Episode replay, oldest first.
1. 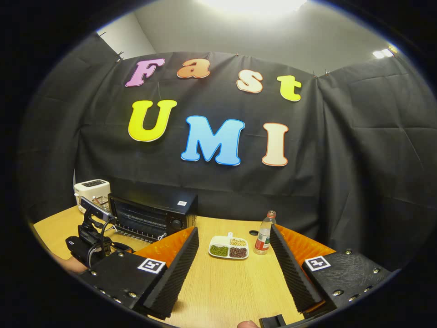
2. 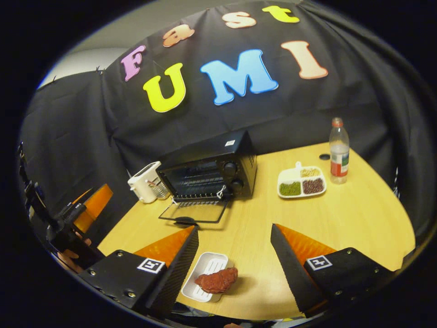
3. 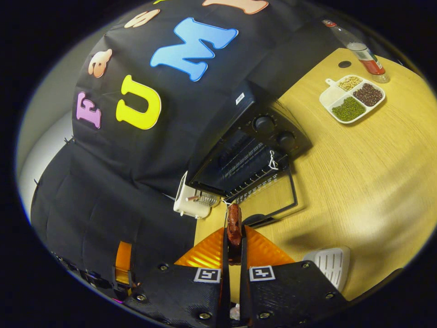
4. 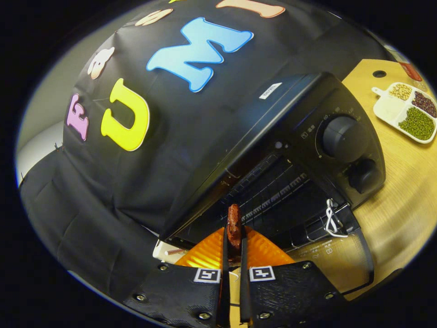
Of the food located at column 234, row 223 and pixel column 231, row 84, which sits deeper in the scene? pixel column 231, row 84
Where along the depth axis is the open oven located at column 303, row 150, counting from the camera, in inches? 3.6
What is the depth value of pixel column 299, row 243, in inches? 5.8
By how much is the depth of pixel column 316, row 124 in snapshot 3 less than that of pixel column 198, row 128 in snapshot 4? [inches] 7.4
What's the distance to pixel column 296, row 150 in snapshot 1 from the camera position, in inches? 29.5
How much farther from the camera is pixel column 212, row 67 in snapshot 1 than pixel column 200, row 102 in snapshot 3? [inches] 6.8
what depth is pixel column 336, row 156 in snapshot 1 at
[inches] 24.0
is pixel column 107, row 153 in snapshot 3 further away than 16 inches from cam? yep
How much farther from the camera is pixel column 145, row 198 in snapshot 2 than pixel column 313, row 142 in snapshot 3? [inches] 15.6
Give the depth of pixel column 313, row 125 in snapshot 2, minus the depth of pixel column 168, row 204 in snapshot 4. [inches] -6.1
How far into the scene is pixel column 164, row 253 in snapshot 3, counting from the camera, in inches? 36.7
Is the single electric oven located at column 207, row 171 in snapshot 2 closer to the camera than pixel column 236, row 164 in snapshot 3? nope
